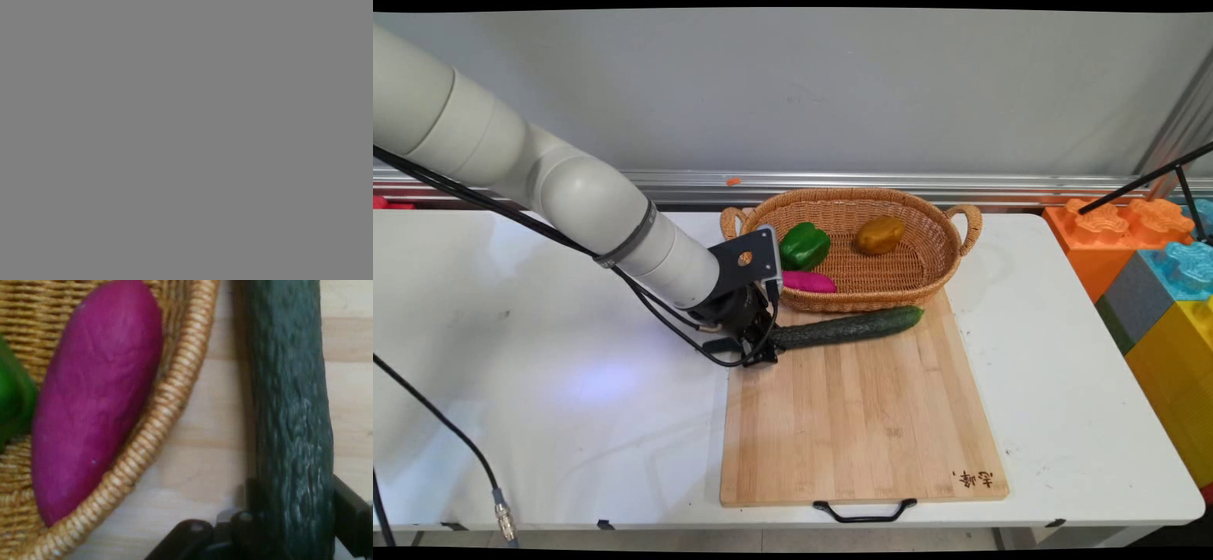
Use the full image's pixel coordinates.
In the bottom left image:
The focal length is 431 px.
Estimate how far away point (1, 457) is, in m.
0.231
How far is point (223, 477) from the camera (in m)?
0.214
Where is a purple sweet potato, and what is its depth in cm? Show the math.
Location: (94, 400)
Edge pixels: (41, 516), (141, 280)
Size in pixels = sqrt((141 - 41)^2 + (516 - 280)^2) = 256 px
Actual size ≈ 11.3 cm
Depth = focal length * actual size / size in pixels = 431 * 11.3 / 256 = 19.0 cm
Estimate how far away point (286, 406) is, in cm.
16.7
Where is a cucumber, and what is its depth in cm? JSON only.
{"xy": [290, 400], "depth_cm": 16.7}
